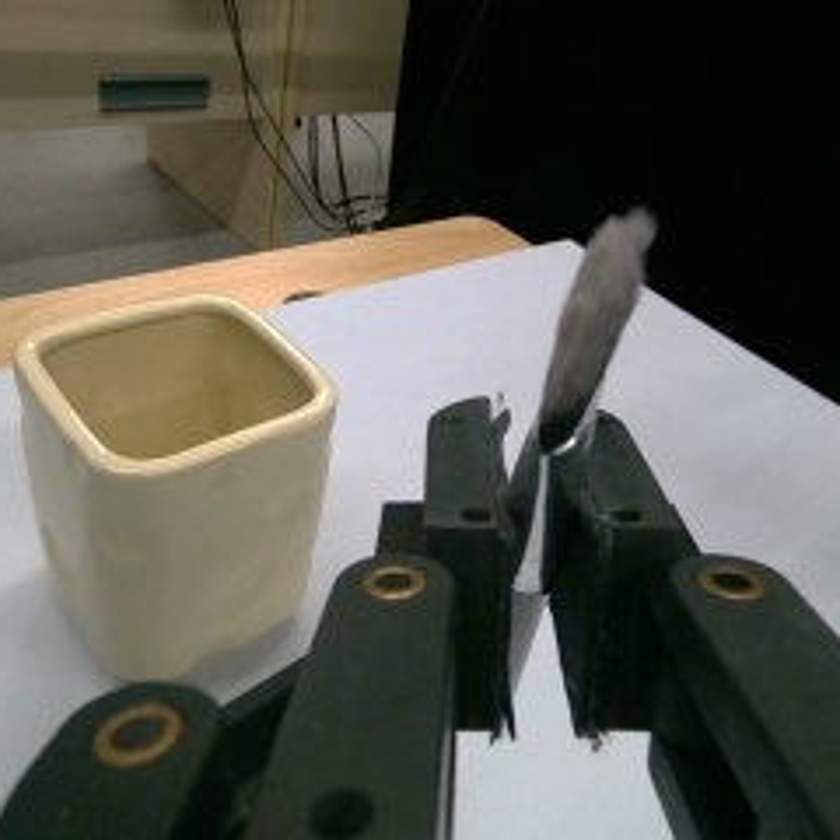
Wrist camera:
If this photo were rotated a quarter turn clockwise, which part would the cup end up in, top or bottom?
top

From the middle of the image, which direction, right or left, should a sideways sweep go so that it meets the cup on its way to the border?
left

